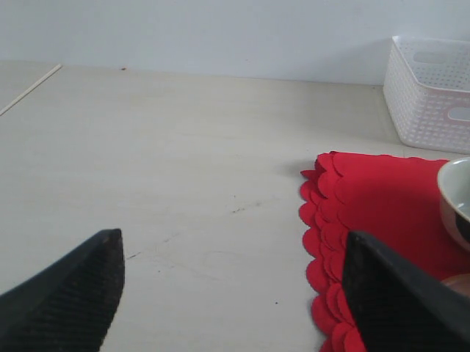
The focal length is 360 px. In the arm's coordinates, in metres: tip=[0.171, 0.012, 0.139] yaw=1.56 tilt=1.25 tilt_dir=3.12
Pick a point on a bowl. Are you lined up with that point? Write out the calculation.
Bowl: at (454, 174)
Going straight down, the gripper lands: below the image
Gap right in the image ≈ 0.197 m
Gap up in the image ≈ 0.173 m
Image right, in the arm's axes = (cos(yaw), sin(yaw)) = (cos(1.56), sin(1.56)) = (0.011, 1.000)
Image up, in the arm's axes = (-sin(yaw), cos(yaw)) = (-1.000, 0.011)
Move = gap right × image right + gap up × image up = 0.197 × (0.011, 1.000) + 0.173 × (-1.000, 0.011) = (-0.171, 0.199) m
Goal = tip + move = (0.171, 0.012) + (-0.171, 0.199) = (0.000, 0.211) m
Distance to move = √((-0.171)² + 0.199²) = 0.262 m
Lined up (within 0.02 m)? 0.262 ≥ 0.02, so no
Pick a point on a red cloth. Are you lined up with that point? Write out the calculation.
Red cloth: at (384, 196)
Going straight down, the gripper lands: below the image
Gap right in the image ≈ 0.147 m
Gap up in the image ≈ 0.179 m
Image right, in the arm's axes = (cos(yaw), sin(yaw)) = (cos(1.56), sin(1.56)) = (0.011, 1.000)
Image up, in the arm's axes = (-sin(yaw), cos(yaw)) = (-1.000, 0.011)
Move = gap right × image right + gap up × image up = 0.147 × (0.011, 1.000) + 0.179 × (-1.000, 0.011) = (-0.177, 0.149) m
Goal = tip + move = (0.171, 0.012) + (-0.177, 0.149) = (-0.006, 0.161) m
Distance to move = √((-0.177)² + 0.149²) = 0.231 m
Lined up (within 0.02 m)? 0.231 ≥ 0.02, so no
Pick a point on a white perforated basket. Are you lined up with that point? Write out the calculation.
White perforated basket: at (427, 87)
Going straight down, the gripper lands: below the image
Gap right in the image ≈ 0.212 m
Gap up in the image ≈ 0.289 m
Image right, in the arm's axes = (cos(yaw), sin(yaw)) = (cos(1.56), sin(1.56)) = (0.011, 1.000)
Image up, in the arm's axes = (-sin(yaw), cos(yaw)) = (-1.000, 0.011)
Move = gap right × image right + gap up × image up = 0.212 × (0.011, 1.000) + 0.289 × (-1.000, 0.011) = (-0.287, 0.215) m
Goal = tip + move = (0.171, 0.012) + (-0.287, 0.215) = (-0.116, 0.227) m
Distance to move = √((-0.287)² + 0.215²) = 0.359 m
Lined up (within 0.02 m)? 0.359 ≥ 0.02, so no
